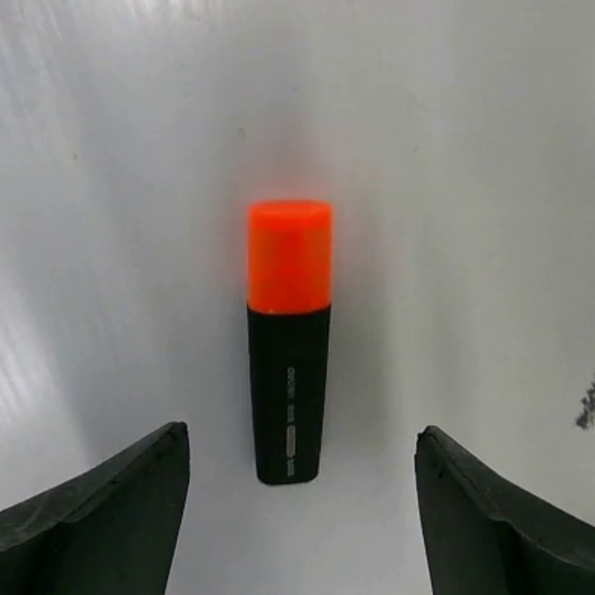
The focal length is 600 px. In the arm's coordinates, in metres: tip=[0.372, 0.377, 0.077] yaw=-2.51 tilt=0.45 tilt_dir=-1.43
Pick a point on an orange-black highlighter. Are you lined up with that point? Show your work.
Orange-black highlighter: pixel (288, 341)
Going straight down, the gripper lands at: (271, 347)
Offset right in the picture ≈ 0.005 m
Offset up in the picture ≈ 0.002 m
Picture right, in the arm's axes = (cos(yaw), sin(yaw)) = (cos(-2.51), sin(-2.51)) = (-0.807, -0.590)
Picture up, in the arm's axes = (-sin(yaw), cos(yaw)) = (0.590, -0.807)
Move = offset right × picture right + offset up × picture up = 0.005 × (-0.807, -0.590) + 0.002 × (0.590, -0.807) = (-0.003, -0.005) m
Target = tip + move = (0.372, 0.377) + (-0.003, -0.005) = (0.369, 0.372) m
Length of the move = √((-0.003)² + (-0.005)²) = 0.006 m
Lined up (within 0.02 m)? 0.006 < 0.02, so yes
